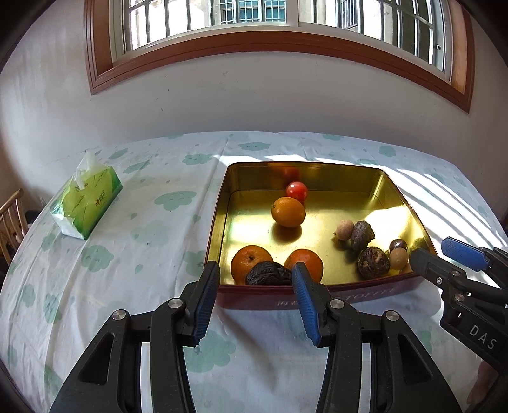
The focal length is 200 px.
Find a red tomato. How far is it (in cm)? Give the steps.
Position in the image: (297, 190)
Edge pixels: (287, 186), (307, 195)
Span in the image = sqrt((307 - 287)^2 + (195 - 186)^2) = 22 px
True span ≈ 2.9 cm
Depth = focal length * true span / span in the image = 200 * 2.9 / 22 = 26.4 cm
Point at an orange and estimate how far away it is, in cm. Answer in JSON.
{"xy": [295, 257], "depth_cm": 16.5}
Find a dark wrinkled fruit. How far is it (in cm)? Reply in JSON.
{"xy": [373, 261], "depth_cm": 17.1}
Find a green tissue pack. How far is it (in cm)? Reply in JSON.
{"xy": [92, 188], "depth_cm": 24.1}
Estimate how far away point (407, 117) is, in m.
0.459
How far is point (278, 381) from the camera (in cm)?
11.6
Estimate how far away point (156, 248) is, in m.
0.217
